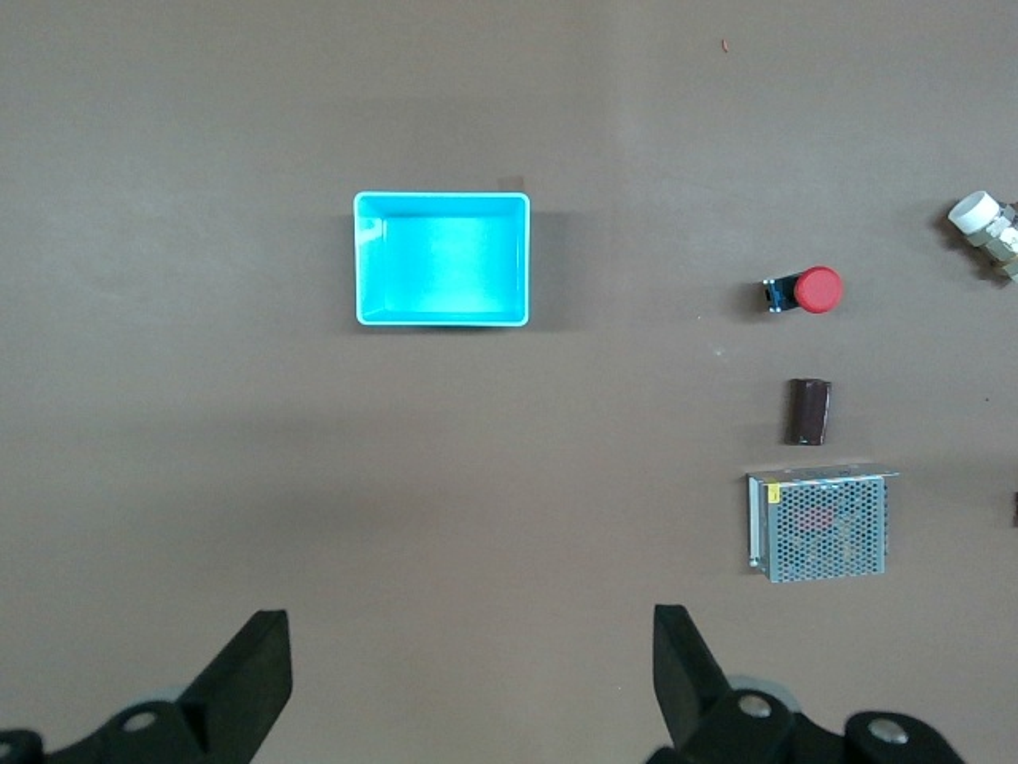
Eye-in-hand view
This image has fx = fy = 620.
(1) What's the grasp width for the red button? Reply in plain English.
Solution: 40 mm, roughly.
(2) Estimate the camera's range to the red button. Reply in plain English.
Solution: Close to 520 mm.
